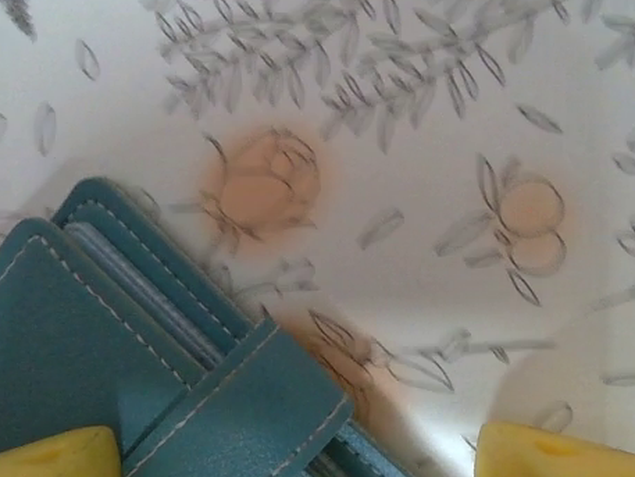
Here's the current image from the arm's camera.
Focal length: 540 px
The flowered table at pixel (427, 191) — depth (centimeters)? Approx. 9.1 cm
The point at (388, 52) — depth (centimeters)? Approx. 8.9 cm
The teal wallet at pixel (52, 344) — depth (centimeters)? Approx. 9.2 cm
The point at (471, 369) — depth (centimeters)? Approx. 9.5 cm
